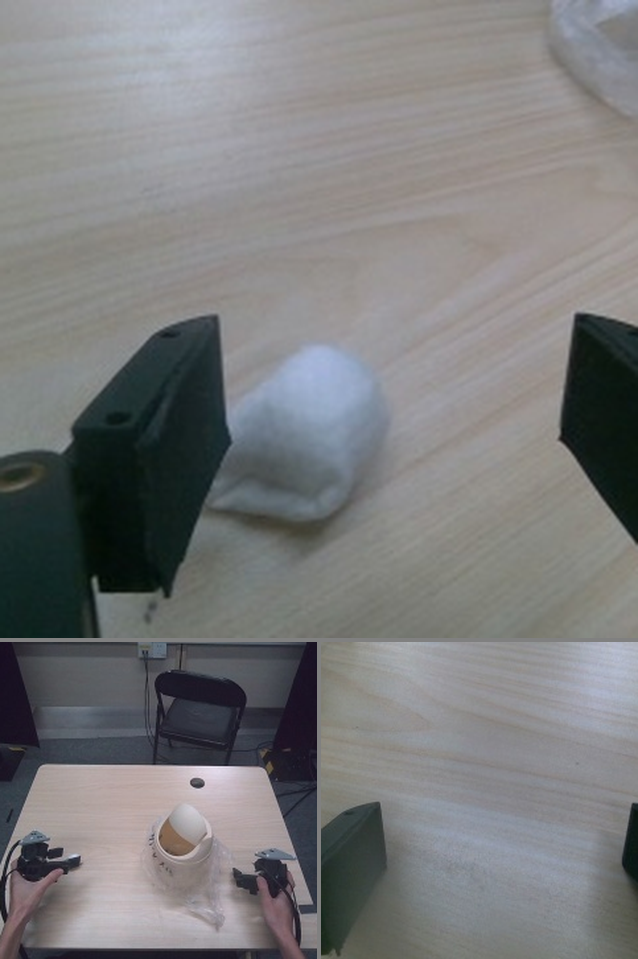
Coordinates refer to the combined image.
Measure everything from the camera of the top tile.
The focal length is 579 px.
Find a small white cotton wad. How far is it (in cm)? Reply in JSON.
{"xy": [309, 429], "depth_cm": 12.2}
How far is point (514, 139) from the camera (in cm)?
23.5
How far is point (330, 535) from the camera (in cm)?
13.8
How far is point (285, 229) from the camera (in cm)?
18.4
